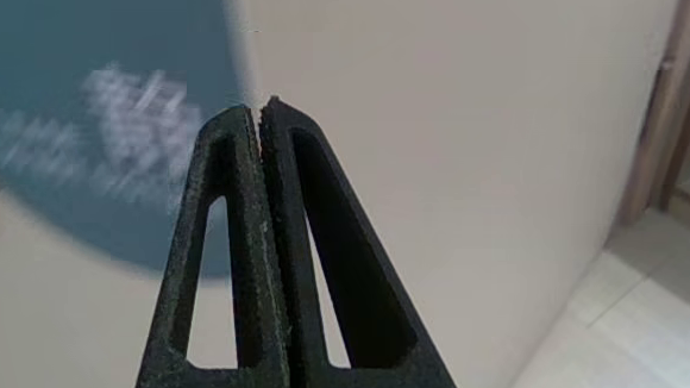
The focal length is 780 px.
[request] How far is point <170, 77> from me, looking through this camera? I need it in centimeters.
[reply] The depth is 15.5 centimeters.
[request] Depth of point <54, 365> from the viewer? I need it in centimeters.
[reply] Maybe 27.8 centimeters.
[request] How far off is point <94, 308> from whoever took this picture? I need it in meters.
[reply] That's 0.282 meters.
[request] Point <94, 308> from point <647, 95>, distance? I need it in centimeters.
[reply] Close to 87.5 centimeters.
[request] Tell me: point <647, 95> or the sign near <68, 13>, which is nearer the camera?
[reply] the sign near <68, 13>
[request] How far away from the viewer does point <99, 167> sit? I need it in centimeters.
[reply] It's about 18.2 centimeters away.
